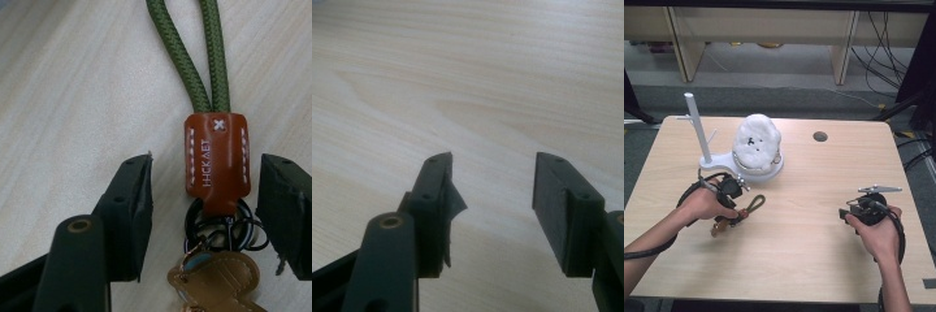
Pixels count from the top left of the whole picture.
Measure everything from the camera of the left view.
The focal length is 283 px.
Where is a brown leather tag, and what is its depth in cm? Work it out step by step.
Location: (217, 160)
Edges: (215, 112), (219, 214)
Size in pixels = √((219 - 215)² + (214 - 112)²) = 102 px
Physical size ≈ 3.9 cm
Distance from the camera = focal length × physical size / size in pixels = 283 × 3.9 / 102 = 10.8 cm
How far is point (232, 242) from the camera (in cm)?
10.8
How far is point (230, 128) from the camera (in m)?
0.105
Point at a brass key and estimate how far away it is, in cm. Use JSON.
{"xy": [213, 276], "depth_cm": 10.4}
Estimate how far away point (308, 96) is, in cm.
11.7
